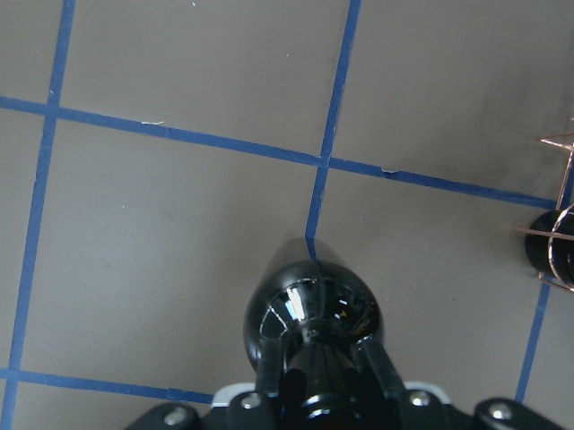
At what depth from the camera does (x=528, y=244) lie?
1.306 feet

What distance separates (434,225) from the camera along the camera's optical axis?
39.8 centimetres

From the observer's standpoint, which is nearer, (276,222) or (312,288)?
(312,288)

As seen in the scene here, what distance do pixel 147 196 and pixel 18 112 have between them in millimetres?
129

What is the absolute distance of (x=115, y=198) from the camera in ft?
1.208

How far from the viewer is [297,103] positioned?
37.6 centimetres

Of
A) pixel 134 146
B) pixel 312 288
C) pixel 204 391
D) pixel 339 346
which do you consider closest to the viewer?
pixel 339 346

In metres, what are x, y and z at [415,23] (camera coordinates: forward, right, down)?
(0.379, 0.114, -0.175)

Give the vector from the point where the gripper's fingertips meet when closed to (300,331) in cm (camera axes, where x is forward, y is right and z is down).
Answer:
(1.5, -0.8, -0.9)

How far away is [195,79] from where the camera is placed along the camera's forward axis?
14.39 inches

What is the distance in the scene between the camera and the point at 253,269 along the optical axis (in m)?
0.385

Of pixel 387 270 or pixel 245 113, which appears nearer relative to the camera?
pixel 245 113

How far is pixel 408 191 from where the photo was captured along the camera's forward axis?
39.2 cm

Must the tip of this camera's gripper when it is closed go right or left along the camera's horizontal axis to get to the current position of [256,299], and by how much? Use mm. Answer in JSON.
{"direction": "left", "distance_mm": 29}

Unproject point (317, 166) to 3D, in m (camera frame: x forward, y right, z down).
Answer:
(0.382, 0.025, -0.044)

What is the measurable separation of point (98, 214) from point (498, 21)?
408mm

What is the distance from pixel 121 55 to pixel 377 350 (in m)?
0.332

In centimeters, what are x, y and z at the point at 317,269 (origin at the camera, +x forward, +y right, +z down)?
(20.3, 1.3, 2.7)

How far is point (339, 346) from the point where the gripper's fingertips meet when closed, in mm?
10

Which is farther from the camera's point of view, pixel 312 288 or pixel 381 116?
pixel 381 116

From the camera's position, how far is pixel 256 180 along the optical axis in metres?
0.378

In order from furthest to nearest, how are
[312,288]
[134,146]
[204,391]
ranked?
[204,391], [134,146], [312,288]

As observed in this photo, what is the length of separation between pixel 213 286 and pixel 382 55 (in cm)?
26.2

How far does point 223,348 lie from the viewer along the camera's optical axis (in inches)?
15.31

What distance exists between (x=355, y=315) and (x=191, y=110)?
10.06 inches

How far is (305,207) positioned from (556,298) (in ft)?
0.893

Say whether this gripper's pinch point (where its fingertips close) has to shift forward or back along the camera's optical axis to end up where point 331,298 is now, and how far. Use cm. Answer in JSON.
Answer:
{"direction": "forward", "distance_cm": 2.9}
